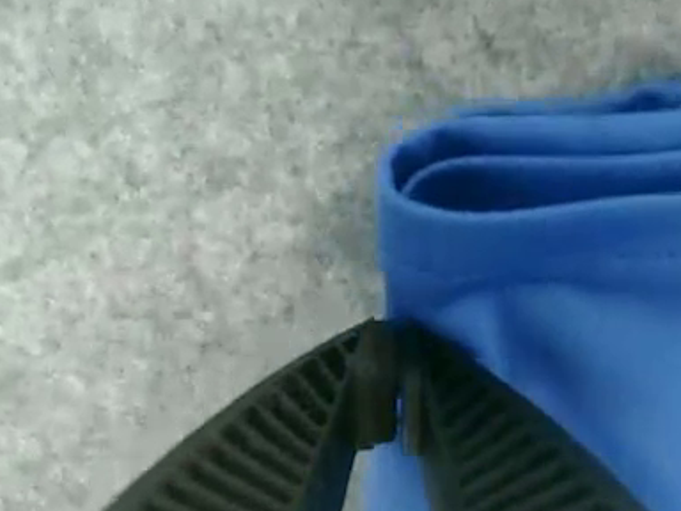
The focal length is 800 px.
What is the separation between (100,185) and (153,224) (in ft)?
0.037

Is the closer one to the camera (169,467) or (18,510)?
(169,467)

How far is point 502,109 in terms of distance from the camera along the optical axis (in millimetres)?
129

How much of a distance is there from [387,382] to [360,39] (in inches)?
2.23

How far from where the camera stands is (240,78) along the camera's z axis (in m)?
0.138

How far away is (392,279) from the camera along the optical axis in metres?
0.129

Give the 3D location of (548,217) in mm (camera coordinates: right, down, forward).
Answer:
(32, -6, 120)

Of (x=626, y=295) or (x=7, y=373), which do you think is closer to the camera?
(x=626, y=295)

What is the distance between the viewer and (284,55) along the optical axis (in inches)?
5.36

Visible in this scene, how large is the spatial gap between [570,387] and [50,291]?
94mm

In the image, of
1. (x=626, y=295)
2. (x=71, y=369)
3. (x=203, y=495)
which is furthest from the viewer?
(x=71, y=369)

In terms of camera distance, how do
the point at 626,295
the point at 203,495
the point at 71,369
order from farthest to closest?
the point at 71,369 > the point at 626,295 > the point at 203,495

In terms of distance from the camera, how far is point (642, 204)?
119 millimetres

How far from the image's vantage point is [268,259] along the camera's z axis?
0.147 metres

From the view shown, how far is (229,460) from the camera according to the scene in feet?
0.333

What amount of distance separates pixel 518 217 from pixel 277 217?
0.148 feet

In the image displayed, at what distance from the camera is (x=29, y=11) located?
138mm

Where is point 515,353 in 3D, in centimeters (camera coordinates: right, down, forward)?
(2.9, 1.7, 13.3)

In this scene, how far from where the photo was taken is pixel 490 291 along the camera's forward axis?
0.129 metres

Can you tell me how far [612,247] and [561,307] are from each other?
13 millimetres

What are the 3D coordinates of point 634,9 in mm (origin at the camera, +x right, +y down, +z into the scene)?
(49, -41, 129)

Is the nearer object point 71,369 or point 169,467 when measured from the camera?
point 169,467

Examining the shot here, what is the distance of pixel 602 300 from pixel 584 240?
1.2 centimetres
